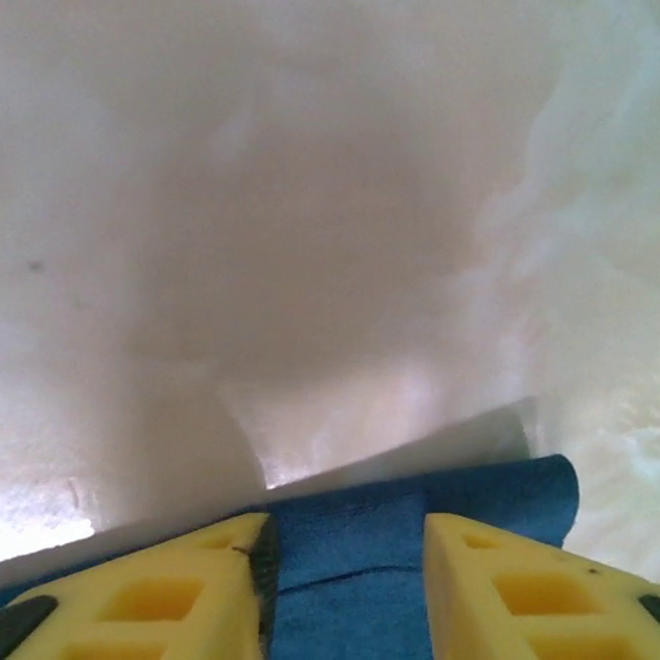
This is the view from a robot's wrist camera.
measured fingertip distance to the navy cloth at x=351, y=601:
1.9cm
